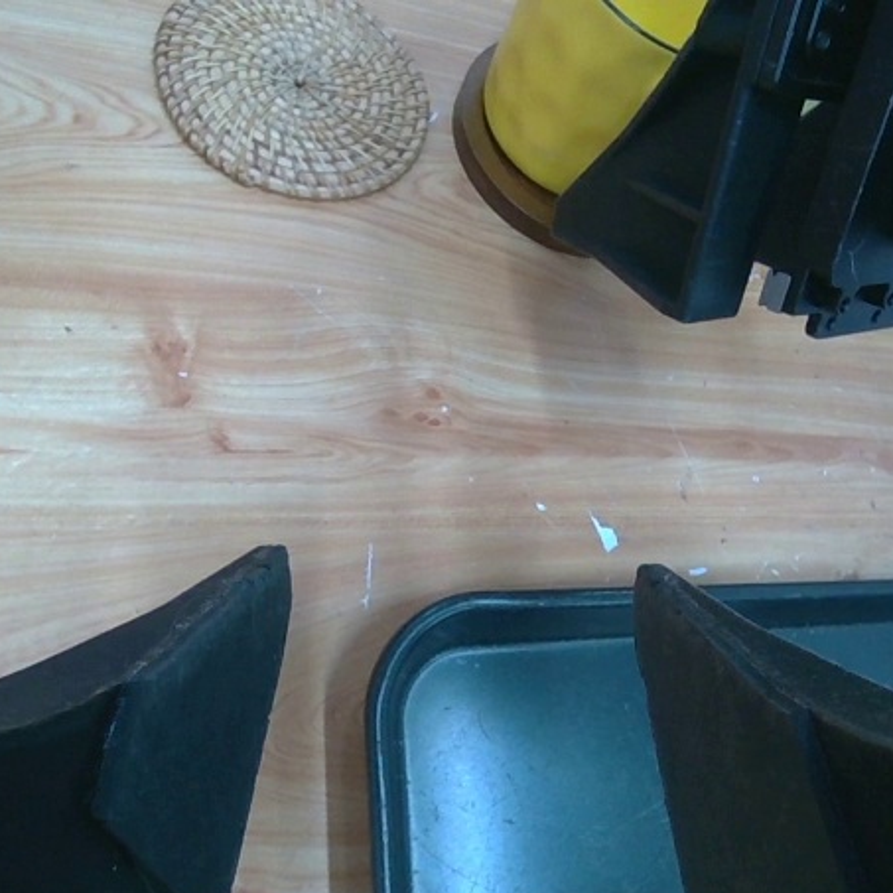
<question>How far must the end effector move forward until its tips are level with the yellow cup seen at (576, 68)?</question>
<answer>Roughly 20.0 centimetres</answer>
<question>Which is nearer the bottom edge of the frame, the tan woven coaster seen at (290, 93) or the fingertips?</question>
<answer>The fingertips</answer>
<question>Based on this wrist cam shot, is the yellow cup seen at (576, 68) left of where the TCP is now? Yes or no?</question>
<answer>No</answer>
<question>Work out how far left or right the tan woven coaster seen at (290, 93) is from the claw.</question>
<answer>7.2 centimetres to the left</answer>
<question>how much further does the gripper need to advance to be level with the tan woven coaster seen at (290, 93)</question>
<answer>Roughly 22.5 centimetres</answer>
